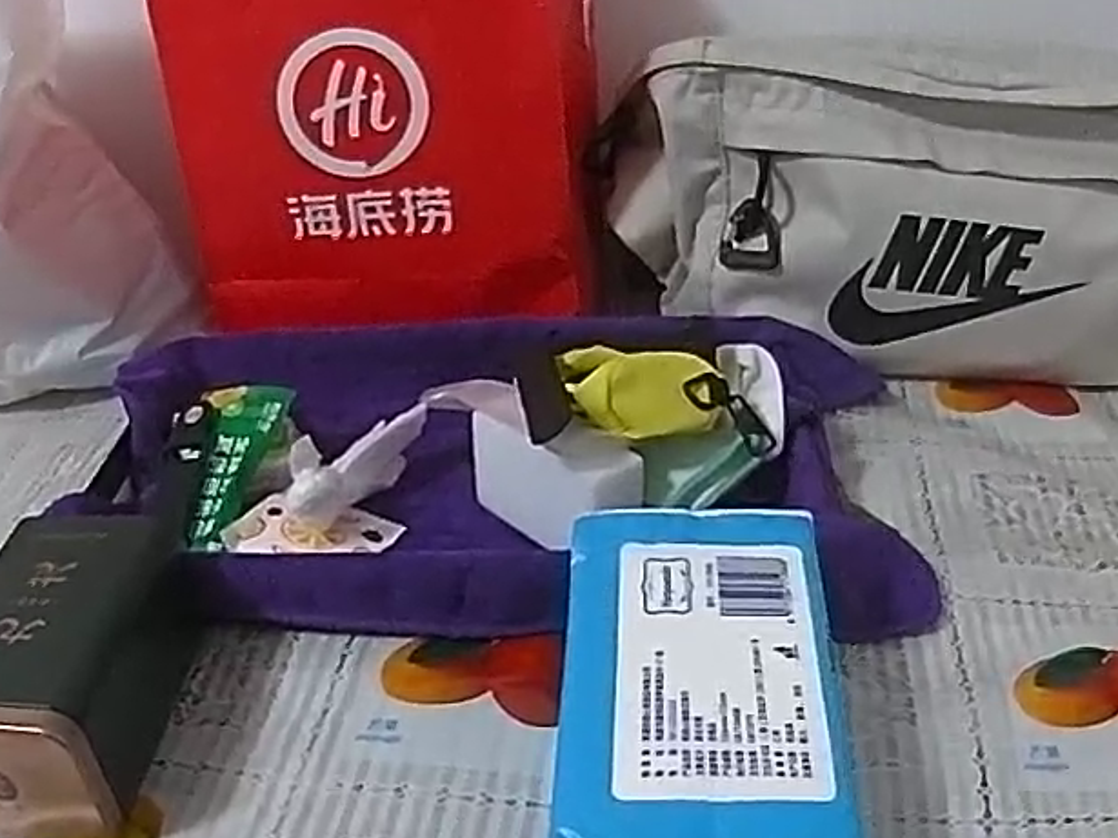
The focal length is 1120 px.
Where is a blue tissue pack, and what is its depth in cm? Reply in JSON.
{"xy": [708, 828], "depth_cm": 29.9}
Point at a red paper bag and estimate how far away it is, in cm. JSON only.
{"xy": [375, 57], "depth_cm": 54.6}
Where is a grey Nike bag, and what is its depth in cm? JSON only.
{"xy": [960, 211], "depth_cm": 54.0}
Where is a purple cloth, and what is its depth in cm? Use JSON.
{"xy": [466, 573], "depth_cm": 43.5}
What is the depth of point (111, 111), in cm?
69.4
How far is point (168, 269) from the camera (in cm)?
64.9
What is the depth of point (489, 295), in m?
0.62
